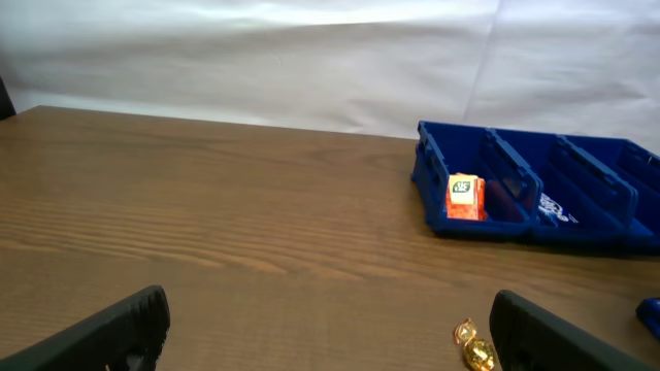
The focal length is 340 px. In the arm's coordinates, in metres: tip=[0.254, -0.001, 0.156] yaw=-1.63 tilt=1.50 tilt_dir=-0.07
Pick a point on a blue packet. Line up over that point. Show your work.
Blue packet: at (555, 216)
Spot straight below the gripper: below the image
Offset right in the image ≈ 0.275 m
Offset up in the image ≈ 0.274 m
Image right, in the arm's axes = (cos(yaw), sin(yaw)) = (cos(-1.63), sin(-1.63)) = (-0.059, -0.998)
Image up, in the arm's axes = (-sin(yaw), cos(yaw)) = (0.998, -0.059)
Move = offset right × image right + offset up × image up = 0.275 × (-0.059, -0.998) + 0.274 × (0.998, -0.059) = (0.257, -0.291) m
Target = tip + move = (0.254, -0.001) + (0.257, -0.291) = (0.511, -0.292) m
Length of the move = √(0.257² + (-0.291)²) = 0.388 m
Lined up to begin with (within 0.02 m)? 0.388 ≥ 0.02, so no
